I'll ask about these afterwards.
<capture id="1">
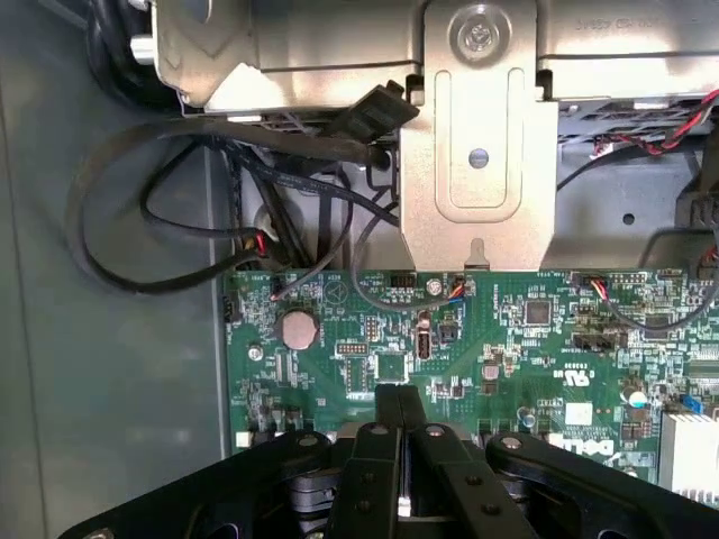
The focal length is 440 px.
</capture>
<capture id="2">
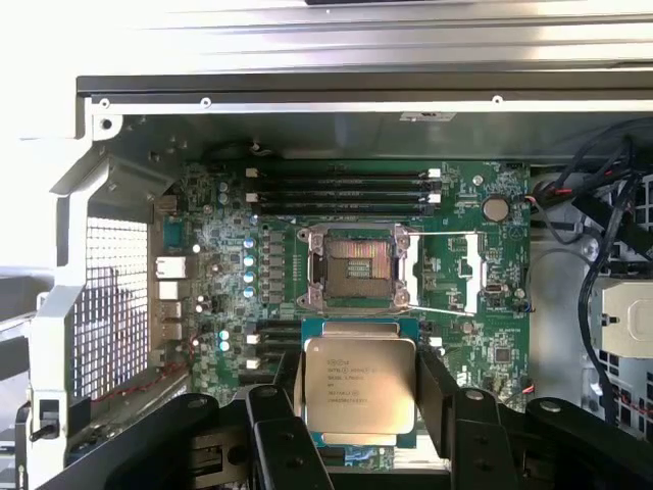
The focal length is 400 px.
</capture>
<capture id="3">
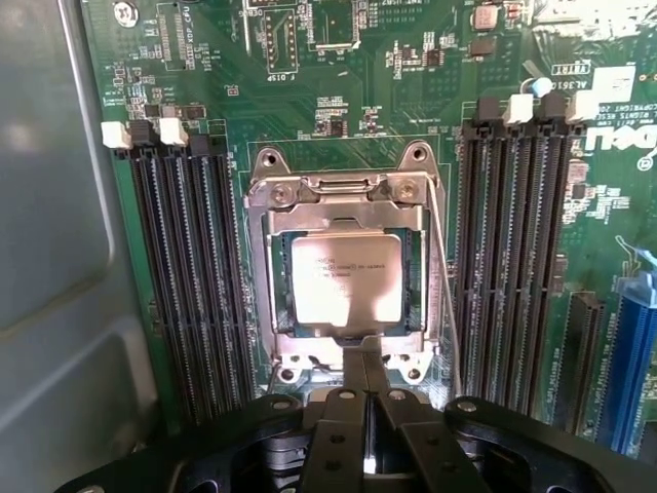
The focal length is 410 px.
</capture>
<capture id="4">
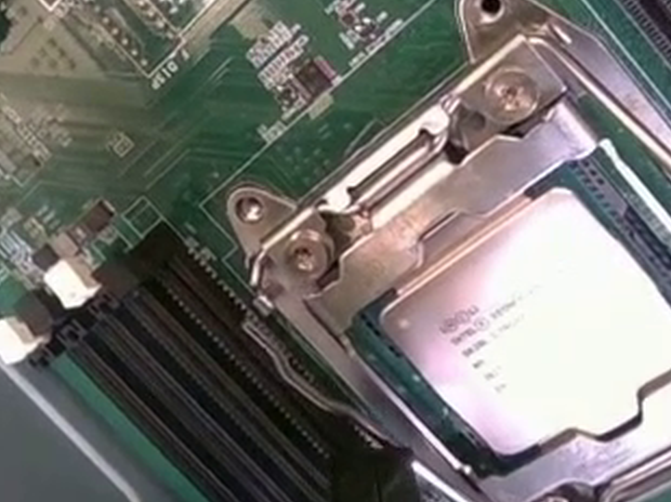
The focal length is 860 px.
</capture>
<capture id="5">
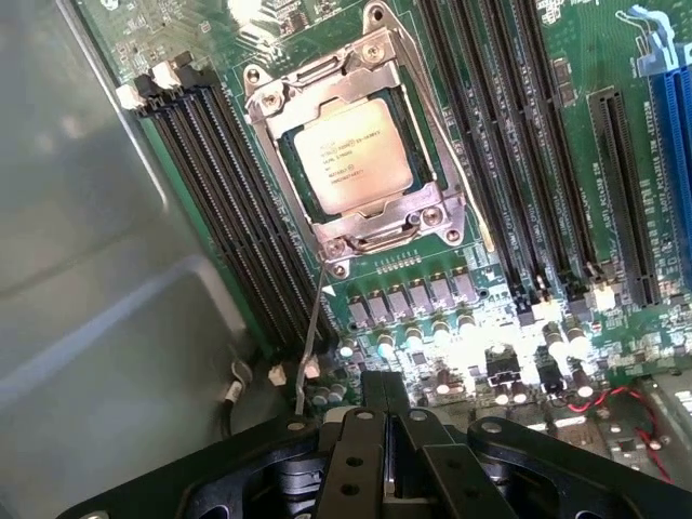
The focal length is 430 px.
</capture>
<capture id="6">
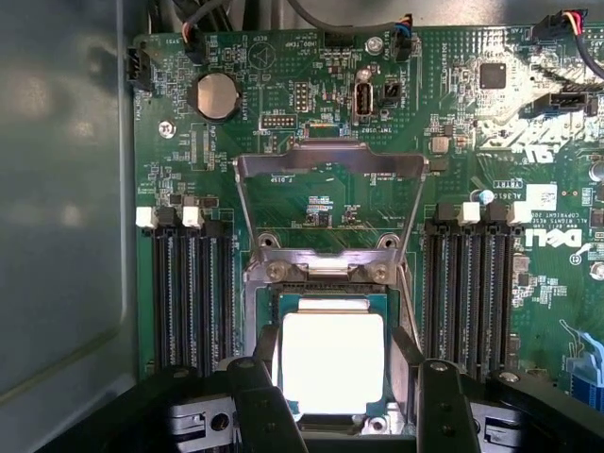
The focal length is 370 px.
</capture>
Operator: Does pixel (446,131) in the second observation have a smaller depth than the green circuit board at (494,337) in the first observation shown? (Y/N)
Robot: N
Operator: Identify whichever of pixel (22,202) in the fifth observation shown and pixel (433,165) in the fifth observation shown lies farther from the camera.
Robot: pixel (433,165) in the fifth observation shown
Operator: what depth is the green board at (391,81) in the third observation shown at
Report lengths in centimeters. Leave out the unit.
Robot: 14.2
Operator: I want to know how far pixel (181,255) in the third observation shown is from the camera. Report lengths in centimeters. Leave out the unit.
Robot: 16.3
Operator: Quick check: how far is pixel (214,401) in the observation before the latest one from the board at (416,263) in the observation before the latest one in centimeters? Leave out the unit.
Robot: 11.6
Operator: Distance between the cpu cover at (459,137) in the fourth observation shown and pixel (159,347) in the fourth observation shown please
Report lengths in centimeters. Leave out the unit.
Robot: 7.4
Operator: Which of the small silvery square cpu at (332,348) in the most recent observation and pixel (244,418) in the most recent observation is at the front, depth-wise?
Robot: pixel (244,418) in the most recent observation
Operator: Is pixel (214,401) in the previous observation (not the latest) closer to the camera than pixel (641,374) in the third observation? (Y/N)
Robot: N
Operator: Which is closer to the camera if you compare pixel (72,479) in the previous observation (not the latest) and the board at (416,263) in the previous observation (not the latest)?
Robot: pixel (72,479) in the previous observation (not the latest)
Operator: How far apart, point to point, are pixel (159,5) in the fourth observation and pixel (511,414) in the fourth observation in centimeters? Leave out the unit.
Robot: 9.7
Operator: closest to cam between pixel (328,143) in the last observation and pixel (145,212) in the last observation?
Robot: pixel (328,143) in the last observation
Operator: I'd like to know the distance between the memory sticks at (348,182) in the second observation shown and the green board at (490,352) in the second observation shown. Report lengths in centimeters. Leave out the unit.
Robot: 18.5
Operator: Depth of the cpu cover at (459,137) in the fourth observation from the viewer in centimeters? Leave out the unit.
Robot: 14.2
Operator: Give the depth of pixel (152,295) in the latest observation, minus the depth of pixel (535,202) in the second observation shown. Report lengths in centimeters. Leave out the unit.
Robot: -13.4
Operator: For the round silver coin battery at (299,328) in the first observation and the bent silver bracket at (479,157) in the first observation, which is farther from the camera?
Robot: round silver coin battery
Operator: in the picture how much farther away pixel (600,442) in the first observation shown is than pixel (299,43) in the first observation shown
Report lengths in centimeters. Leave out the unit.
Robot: 8.7
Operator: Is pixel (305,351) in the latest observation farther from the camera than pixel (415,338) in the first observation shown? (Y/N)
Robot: N
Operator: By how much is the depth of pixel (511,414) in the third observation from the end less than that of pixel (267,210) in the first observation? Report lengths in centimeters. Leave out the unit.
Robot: 7.2
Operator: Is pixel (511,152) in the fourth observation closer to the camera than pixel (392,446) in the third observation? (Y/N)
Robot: N
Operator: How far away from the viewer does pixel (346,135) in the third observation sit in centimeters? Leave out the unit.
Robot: 14.8
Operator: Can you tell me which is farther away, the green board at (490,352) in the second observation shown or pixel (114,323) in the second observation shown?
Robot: green board at (490,352) in the second observation shown
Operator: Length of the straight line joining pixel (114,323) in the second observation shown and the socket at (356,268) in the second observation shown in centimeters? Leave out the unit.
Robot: 18.0
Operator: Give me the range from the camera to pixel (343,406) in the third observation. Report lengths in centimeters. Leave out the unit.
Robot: 10.4
